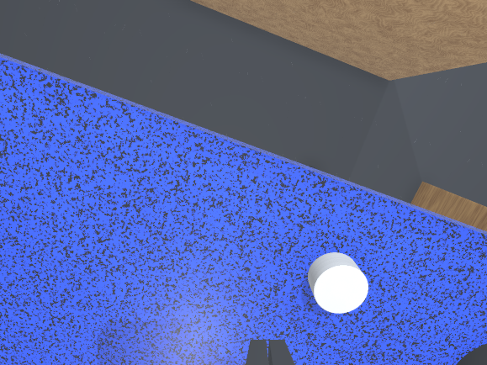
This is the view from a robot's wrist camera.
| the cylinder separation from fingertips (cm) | 12.5 |
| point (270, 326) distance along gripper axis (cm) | 12.9 |
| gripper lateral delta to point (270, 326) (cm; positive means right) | 1.5 |
